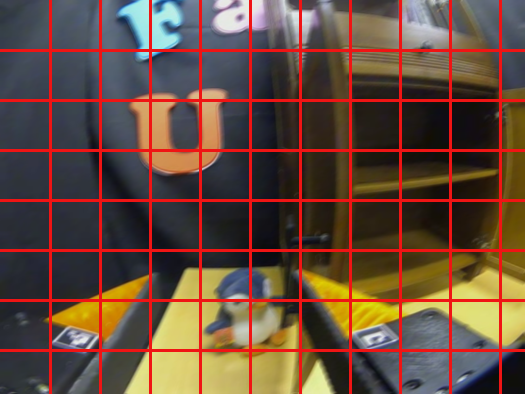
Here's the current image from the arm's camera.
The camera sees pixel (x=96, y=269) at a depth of 64.1 cm.
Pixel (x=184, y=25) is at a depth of 67.2 cm.
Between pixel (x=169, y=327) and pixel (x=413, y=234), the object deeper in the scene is pixel (x=413, y=234).
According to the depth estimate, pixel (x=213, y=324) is 44.6 cm from the camera.
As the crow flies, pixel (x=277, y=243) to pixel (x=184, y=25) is 92.7 cm.
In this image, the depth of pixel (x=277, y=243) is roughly 89.4 cm.
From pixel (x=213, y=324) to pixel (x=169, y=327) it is 15.6 cm.
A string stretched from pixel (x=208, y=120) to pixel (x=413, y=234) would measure 83.3 cm.
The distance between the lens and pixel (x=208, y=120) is 75.9 cm.
